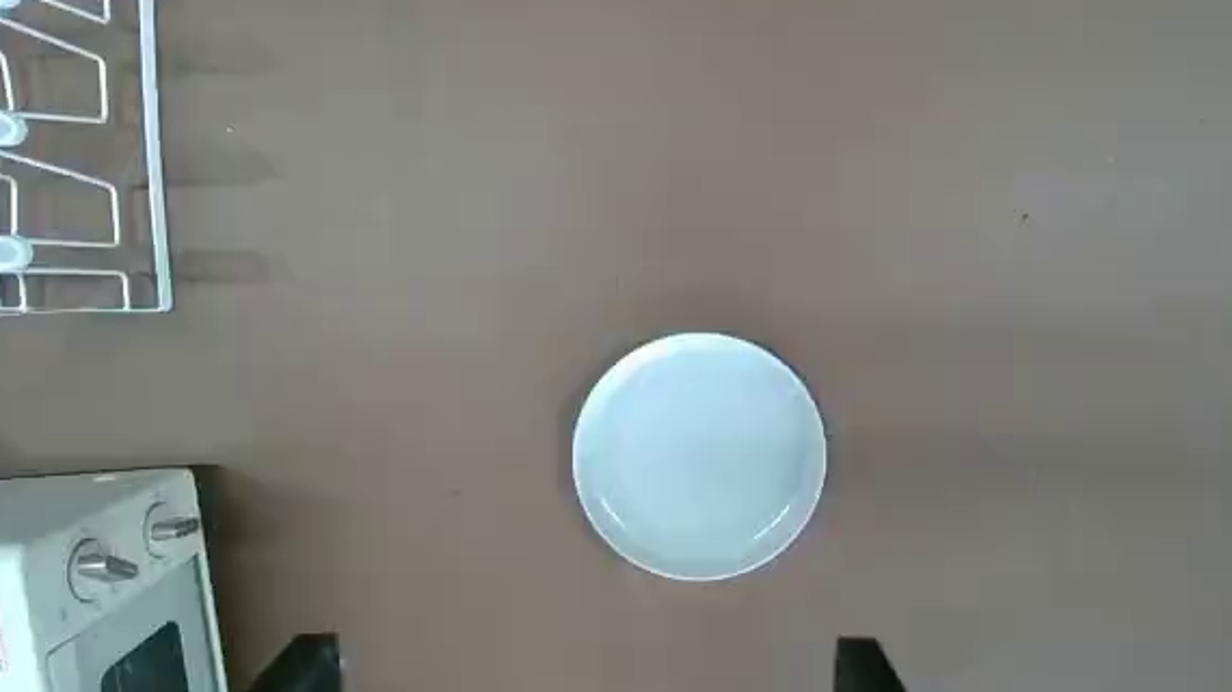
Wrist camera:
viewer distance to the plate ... 62.1 cm
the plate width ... 18.4 cm
